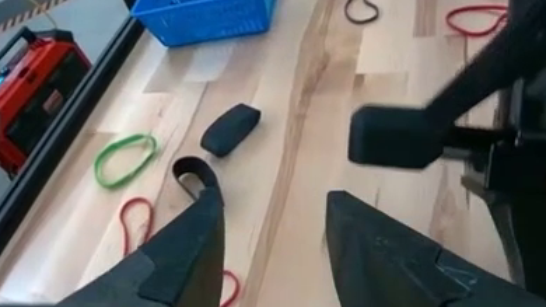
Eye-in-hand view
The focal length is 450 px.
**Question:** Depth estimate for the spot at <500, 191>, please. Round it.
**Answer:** ~20cm

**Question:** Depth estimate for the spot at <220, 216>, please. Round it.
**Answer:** ~9cm

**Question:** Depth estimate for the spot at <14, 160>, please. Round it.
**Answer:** ~153cm

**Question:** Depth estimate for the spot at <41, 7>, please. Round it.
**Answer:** ~281cm

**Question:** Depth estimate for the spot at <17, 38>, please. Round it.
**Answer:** ~160cm

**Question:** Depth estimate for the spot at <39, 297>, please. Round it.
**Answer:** ~34cm

